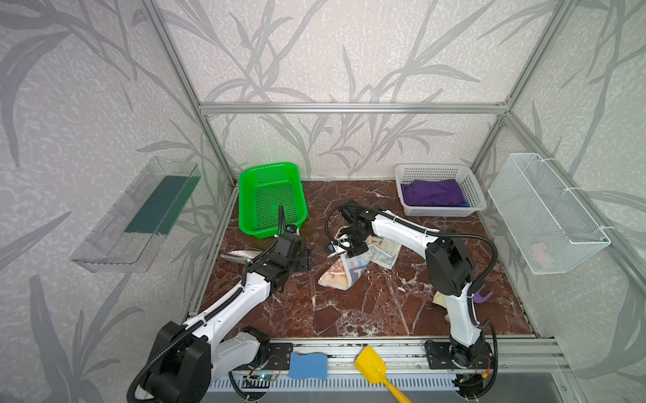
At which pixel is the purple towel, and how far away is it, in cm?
(445, 192), 115.2 cm
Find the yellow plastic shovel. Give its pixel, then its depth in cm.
(370, 364), 72.9 cm
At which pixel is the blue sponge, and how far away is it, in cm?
(302, 364), 71.3 cm
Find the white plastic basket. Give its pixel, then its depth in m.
(462, 173), 1.171 m
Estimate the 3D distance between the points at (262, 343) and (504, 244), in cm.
97.7
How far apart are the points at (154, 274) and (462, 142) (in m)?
1.288
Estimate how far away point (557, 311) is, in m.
0.779
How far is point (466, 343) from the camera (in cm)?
63.2
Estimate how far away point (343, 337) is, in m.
0.797
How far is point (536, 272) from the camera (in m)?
0.721
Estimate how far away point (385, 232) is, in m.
0.658
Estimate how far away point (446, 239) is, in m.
0.579
